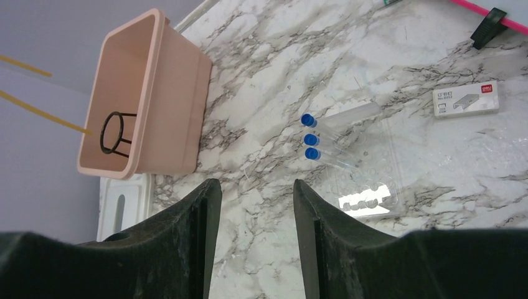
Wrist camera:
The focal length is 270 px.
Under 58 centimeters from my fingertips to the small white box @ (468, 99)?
yep
